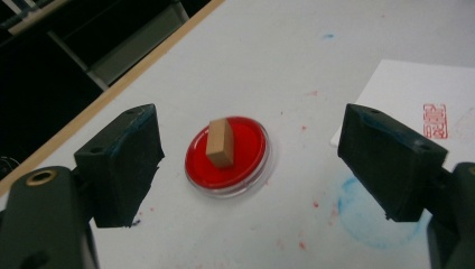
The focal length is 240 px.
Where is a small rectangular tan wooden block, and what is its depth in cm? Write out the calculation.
Position in the image: (220, 144)
Endpoints: (220, 119), (220, 167)
Span in pixels = 167 - 119 = 48 px
Physical span ~ 4.0 cm
Depth = focal length * physical span / span in pixels = 240 * 4.0 / 48 = 20.0 cm
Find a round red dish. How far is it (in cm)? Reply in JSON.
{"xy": [227, 179], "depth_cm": 19.1}
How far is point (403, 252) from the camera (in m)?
0.134
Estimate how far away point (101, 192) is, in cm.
7.1
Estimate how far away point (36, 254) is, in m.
0.045
